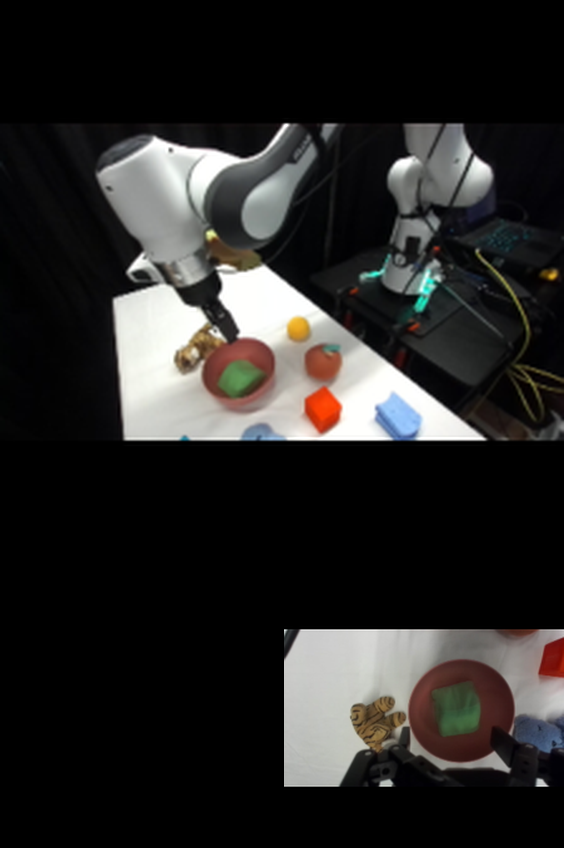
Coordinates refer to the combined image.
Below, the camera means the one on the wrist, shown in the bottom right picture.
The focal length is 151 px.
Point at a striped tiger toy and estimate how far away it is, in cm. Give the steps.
Location: (377, 719)
Edge pixels: (359, 736), (395, 700)
Size in the image = sqrt((395 - 359)**2 + (736 - 700)**2) = 51 px
Actual size ~ 9.6 cm
Depth = focal length * actual size / size in the image = 151 * 9.6 / 51 = 28.4 cm
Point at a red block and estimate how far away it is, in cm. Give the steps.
Location: (553, 657)
Edge pixels: (551, 642), (551, 676)
Size in the image = 676 - 642 = 34 px
Actual size ~ 6.1 cm
Depth = focal length * actual size / size in the image = 151 * 6.1 / 34 = 27.1 cm
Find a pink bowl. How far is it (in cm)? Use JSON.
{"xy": [424, 696], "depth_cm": 28.6}
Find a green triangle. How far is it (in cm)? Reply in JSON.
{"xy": [457, 709], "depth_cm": 26.6}
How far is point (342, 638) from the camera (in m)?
0.31
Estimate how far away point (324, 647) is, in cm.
31.3
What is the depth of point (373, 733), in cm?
26.3
